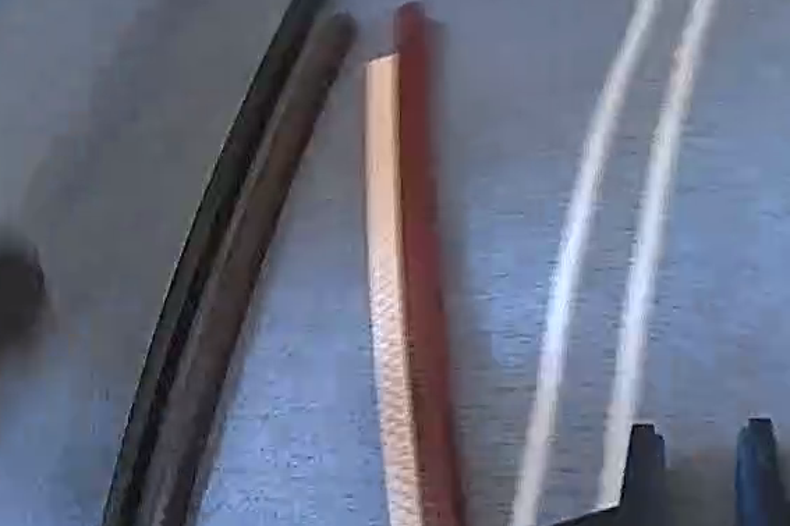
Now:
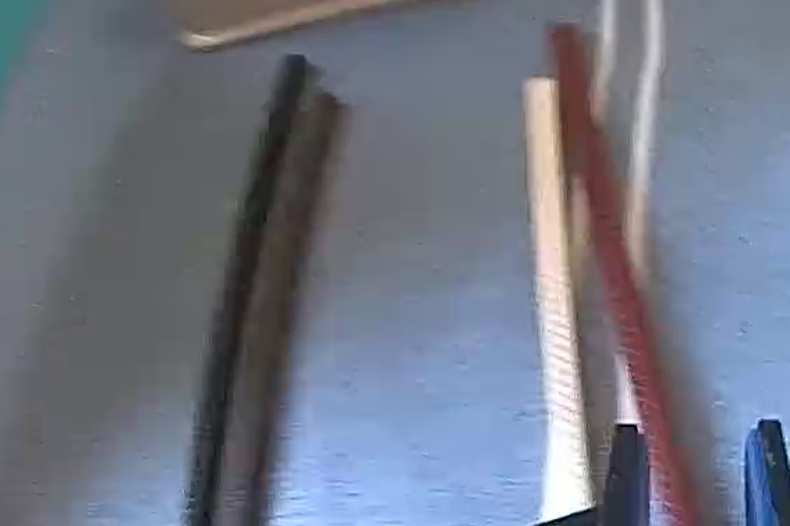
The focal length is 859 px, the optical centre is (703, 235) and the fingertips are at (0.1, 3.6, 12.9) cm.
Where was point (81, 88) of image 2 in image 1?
out of view
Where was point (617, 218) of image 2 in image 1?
[635, 183]
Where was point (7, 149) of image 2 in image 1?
[8, 47]
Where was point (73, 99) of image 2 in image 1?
[82, 3]
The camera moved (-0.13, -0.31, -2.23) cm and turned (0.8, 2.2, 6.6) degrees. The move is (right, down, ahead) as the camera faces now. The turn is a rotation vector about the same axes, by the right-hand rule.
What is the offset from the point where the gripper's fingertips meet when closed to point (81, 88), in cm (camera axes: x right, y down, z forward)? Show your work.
In image 1: out of view, so can't triangulate
Depth ≈ 24.6 cm
Right of the camera ≈ -22.4 cm
Down from the camera ≈ -5.3 cm
Offset = (right, down, depth) - fingertips = (-22.4, -5.3, 24.6) - (0.1, 3.6, 12.9) = (-22.5, -8.9, 11.7) cm
Between the fingers? no
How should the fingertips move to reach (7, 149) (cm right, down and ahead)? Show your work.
In image 1: (8, 47)
Lens distortion: too large to triangulate
Depth ≈ 22.1 cm
Right of the camera ≈ -23.8 cm
Down from the camera ≈ -2.9 cm
Offset = (right, down, depth) - fingertips = (-23.8, -2.9, 22.1) - (0.1, 3.6, 12.9) = (-23.9, -6.5, 9.2) cm
Between the fingers? no
